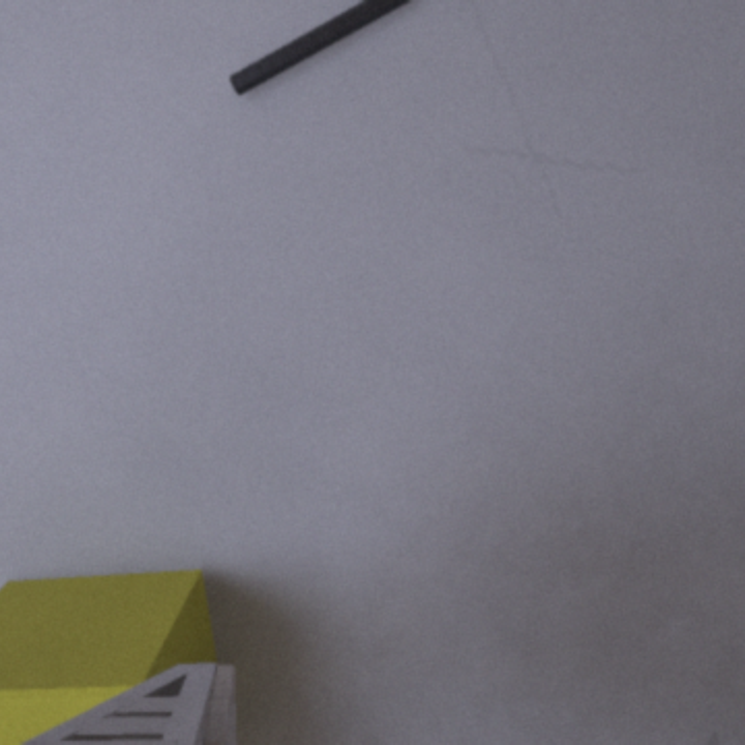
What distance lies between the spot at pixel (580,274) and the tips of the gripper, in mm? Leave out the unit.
62

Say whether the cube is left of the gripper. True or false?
True.

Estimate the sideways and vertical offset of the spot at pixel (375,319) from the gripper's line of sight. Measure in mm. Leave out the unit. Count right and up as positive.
[-11, +45]

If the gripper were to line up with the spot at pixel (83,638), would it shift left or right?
left

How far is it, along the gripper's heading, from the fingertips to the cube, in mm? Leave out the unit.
19

